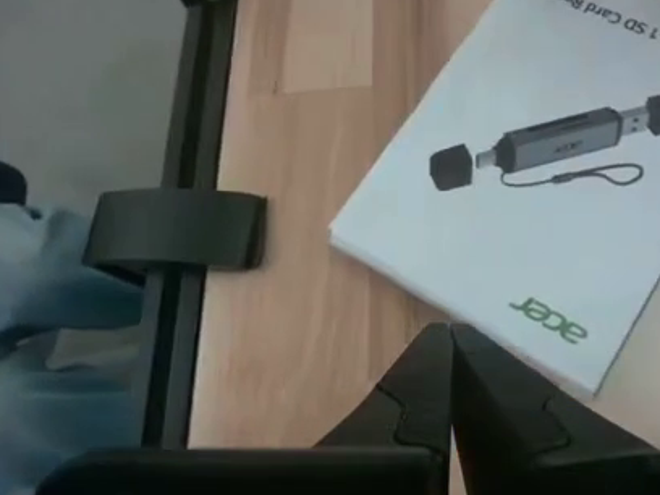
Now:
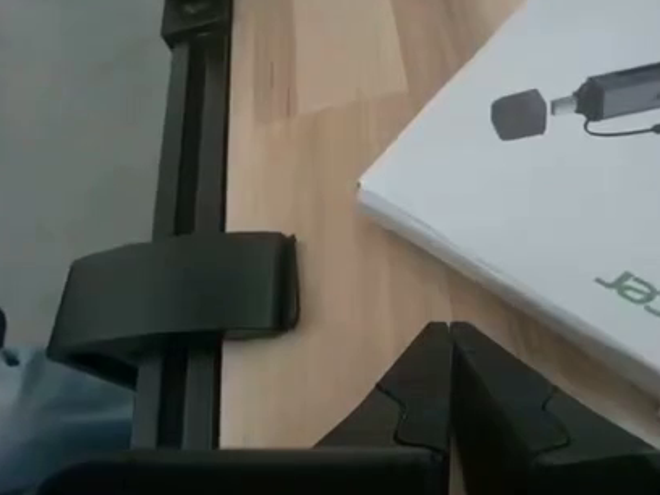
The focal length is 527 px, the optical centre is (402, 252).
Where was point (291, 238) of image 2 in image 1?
[265, 199]
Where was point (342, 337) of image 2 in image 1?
[291, 280]
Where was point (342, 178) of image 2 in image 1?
[309, 155]
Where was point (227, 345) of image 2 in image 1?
[210, 273]
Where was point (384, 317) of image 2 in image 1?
[323, 270]
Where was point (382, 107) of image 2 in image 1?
[349, 97]
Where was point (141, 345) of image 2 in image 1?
[150, 265]
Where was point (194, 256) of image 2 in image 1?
[191, 205]
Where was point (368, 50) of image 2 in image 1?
[347, 41]
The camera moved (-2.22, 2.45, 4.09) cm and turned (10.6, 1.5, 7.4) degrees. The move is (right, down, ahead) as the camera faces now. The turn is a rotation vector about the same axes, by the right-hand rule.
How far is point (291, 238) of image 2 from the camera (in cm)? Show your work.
Match in image 1: (265, 199)
Lens distortion: small
Without the rotation = (265, 199) rotated by (-10.6, -1.5, -7.4) degrees = (251, 316)
Parallax in y = 316 − 238 = 78 px
Pixels from centre = 316 − 252 = 64 px
Depth = (focal length × move down − pixels from centre × move ahead) ÷ parallax = (527 × 2.45 − 64 × 4.09) ÷ 78 = (1291.15 − 261.76) ÷ 78 = 1029.39 ÷ 78 = 13.2 cm
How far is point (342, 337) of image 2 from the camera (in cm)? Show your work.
Match in image 1: (291, 280)
Lens distortion: small
Without the rotation = (291, 280) rotated by (-10.6, -1.5, -7.4) degrees = (284, 396)
Parallax in y = 396 − 337 = 59 px
Pixels from centre = 396 − 252 = 144 px
Depth = (focal length × move down − pixels from centre × move ahead) ÷ parallax = (527 × 2.45 − 144 × 4.09) ÷ 59 = (1291.15 − 588.96) ÷ 59 = 702.19 ÷ 59 = 11.9 cm
